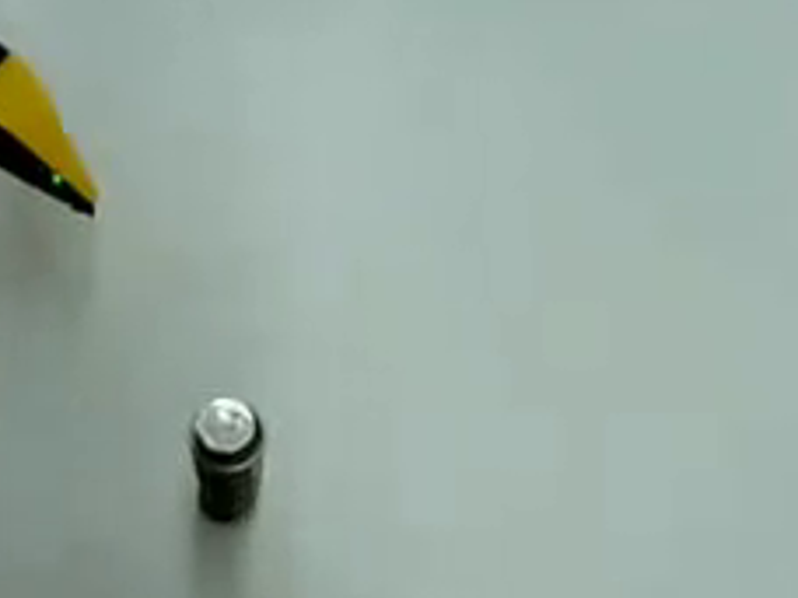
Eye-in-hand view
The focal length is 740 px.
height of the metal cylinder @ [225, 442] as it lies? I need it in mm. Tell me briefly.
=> Its top is 58 millimetres up.
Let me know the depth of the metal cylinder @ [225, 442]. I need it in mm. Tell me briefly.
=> I'd say 145 millimetres.
